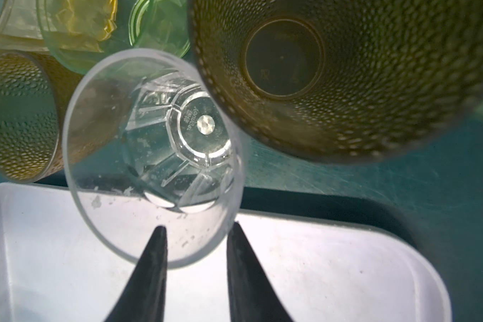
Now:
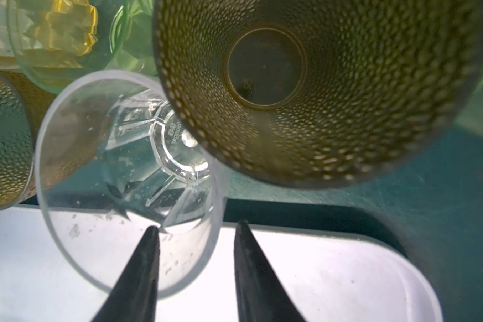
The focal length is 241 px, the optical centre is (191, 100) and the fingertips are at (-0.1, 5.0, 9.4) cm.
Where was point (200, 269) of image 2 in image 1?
[216, 244]
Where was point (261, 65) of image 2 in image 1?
[279, 56]
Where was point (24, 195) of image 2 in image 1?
[47, 170]
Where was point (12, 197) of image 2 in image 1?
[35, 173]
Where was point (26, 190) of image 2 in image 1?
[50, 165]
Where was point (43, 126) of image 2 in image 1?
[72, 102]
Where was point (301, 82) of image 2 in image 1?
[318, 73]
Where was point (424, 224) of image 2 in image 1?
[436, 219]
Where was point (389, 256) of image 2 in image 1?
[400, 248]
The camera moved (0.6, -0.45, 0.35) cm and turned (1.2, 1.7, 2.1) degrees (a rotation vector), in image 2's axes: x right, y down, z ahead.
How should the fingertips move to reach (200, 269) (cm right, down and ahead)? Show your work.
In image 1: (216, 244)
Lens distortion: small
Corrected for the turn = (216, 244) rotated by (-1.2, -1.7, -2.1) degrees = (214, 250)
Disparity in y = 250 − 269 = -19 px
Pixels from centre = 250 − 100 = 150 px
Depth = (focal length × move down − pixels from centre × move ahead) / disparity = (241 × (-0.45) − 150 × 0.35) / (-19) = (-108.45 − 52.5) / (-19) = -160.95 / (-19) = 8.5 cm
Right of the camera ≈ 0.3 cm
Down from the camera ≈ 5.7 cm
From the fingertips = (right, down, depth) − fingertips = (0.3, 5.7, 8.5) − (-0.1, 5.0, 9.4) = (0.4, 0.7, -0.9) cm
Between the fingers? yes
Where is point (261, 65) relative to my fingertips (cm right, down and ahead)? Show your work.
In image 1: (279, 56)
Lens distortion: small
Corrected for the turn = (279, 56) rotated by (-1.2, -1.7, -2.1) degrees = (269, 59)
Disparity in x = 269 − 261 = 8 px, too small to triangulate
Depth by eye ≈ 15.0 cm
Right of the camera ≈ 4.4 cm
Down from the camera ≈ -2.0 cm
From the fingertips = (right, down, depth) − fingertips = (4.4, -2.0, 15.0) − (-0.1, 5.0, 9.4) = (4.5, -7.0, 5.6) cm
Between the fingers? no
